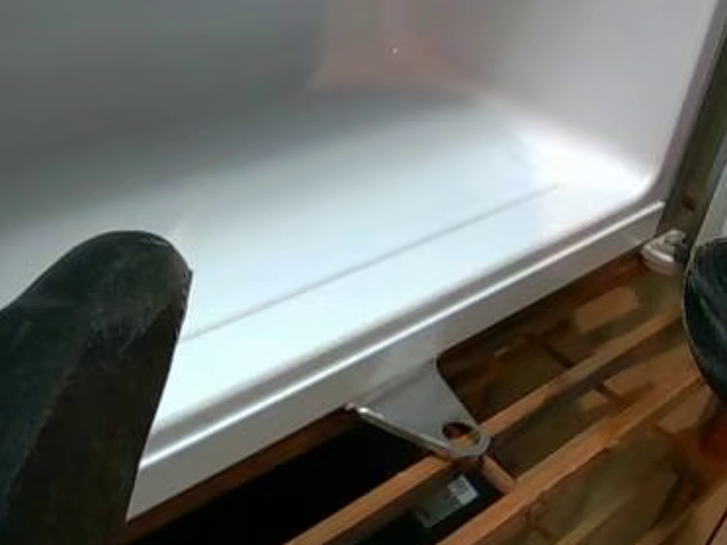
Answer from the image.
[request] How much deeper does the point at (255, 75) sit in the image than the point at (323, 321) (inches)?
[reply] 5.2
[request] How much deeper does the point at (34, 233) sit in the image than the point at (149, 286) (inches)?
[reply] 8.9
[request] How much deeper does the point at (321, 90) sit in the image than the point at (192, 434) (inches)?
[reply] 7.2
